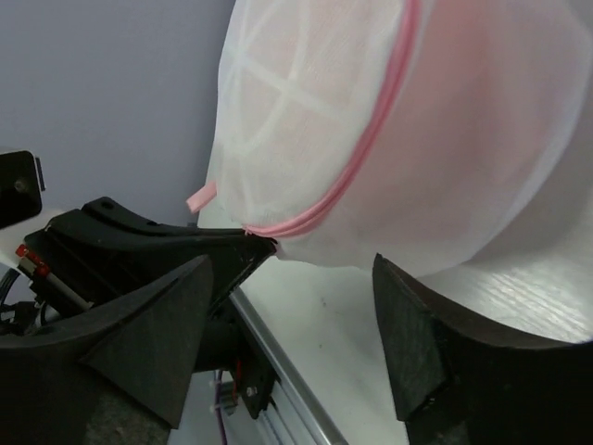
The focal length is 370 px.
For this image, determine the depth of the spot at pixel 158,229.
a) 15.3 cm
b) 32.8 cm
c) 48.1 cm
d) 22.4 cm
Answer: d) 22.4 cm
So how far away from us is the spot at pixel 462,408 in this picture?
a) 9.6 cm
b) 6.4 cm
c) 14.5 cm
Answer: b) 6.4 cm
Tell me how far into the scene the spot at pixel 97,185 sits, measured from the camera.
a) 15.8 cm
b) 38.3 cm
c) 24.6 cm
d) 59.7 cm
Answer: d) 59.7 cm
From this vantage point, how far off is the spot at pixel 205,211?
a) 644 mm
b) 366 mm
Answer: a) 644 mm
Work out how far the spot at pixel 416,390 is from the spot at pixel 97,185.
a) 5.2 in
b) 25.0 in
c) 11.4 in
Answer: b) 25.0 in
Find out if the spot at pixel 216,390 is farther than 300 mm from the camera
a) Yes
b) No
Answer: a) Yes
